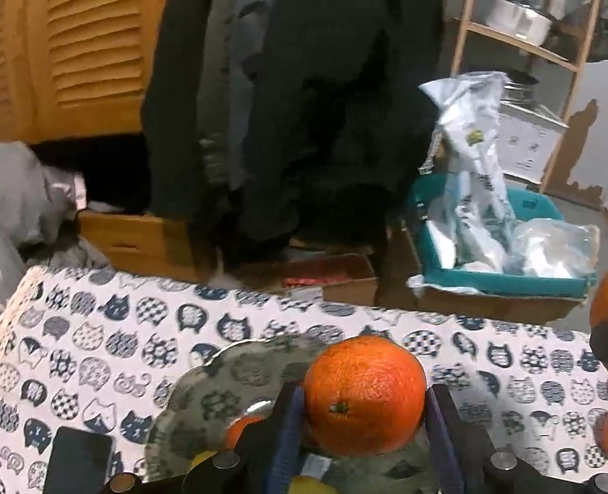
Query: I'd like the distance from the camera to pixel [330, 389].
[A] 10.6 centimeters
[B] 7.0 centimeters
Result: [A] 10.6 centimeters
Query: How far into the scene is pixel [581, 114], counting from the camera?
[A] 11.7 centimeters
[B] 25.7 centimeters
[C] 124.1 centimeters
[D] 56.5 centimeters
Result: [C] 124.1 centimeters
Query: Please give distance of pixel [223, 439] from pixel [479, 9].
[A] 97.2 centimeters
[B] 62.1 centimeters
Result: [A] 97.2 centimeters
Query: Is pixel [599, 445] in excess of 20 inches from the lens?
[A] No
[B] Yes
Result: [A] No
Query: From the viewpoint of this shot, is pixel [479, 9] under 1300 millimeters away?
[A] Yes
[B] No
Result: [A] Yes
